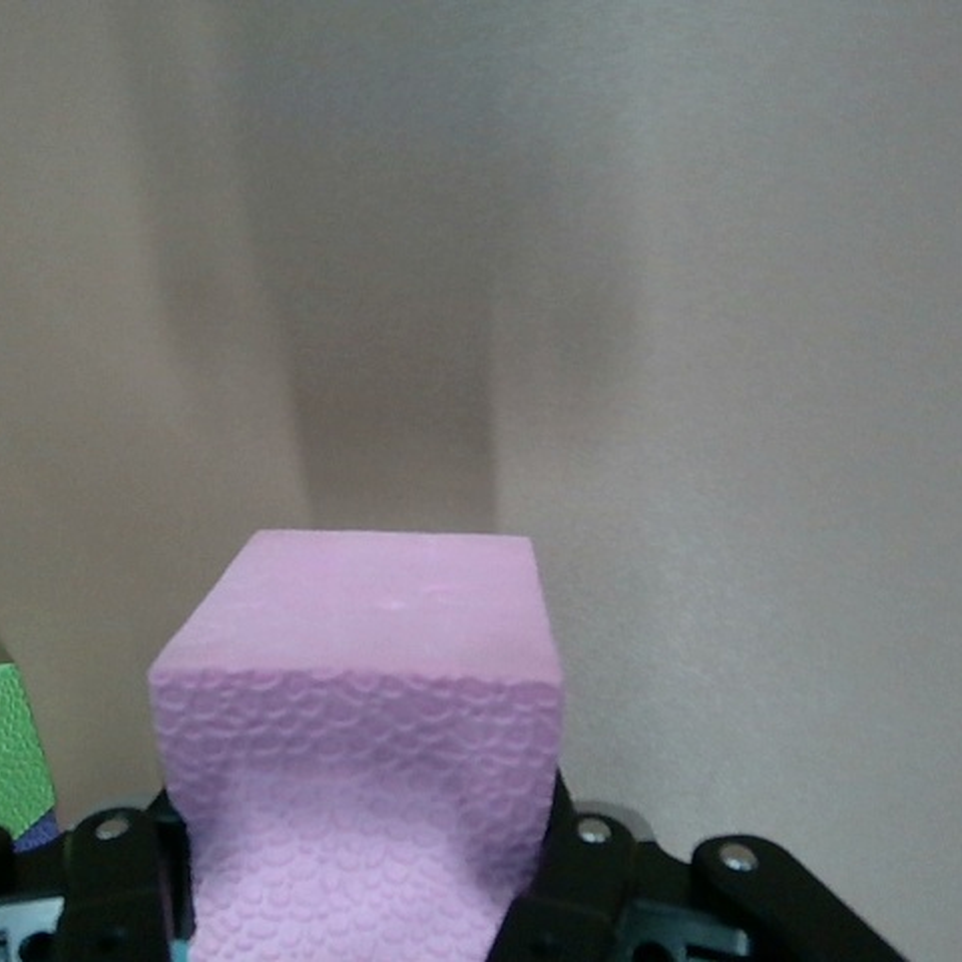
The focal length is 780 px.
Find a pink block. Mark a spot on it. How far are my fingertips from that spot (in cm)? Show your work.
Where the fingertips would meet: at (380, 783), depth ~ 16.4 cm
Pink block: at (357, 692), depth ~ 10.8 cm
Ahead = object depth - fingertip depth = 10.8 - 16.4 = -5.6 cm
Right of the fingertips ~ 0.0 cm
Down from the fingertips ~ -3.4 cm
Distance = sqrt(ahead**2 + right**2 + down**2) = sqrt((-5.6)**2 + 0.0**2 + (-3.4)**2) = 6.6 cm
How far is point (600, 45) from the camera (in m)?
0.215
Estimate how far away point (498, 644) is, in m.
0.114
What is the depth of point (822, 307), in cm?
22.1
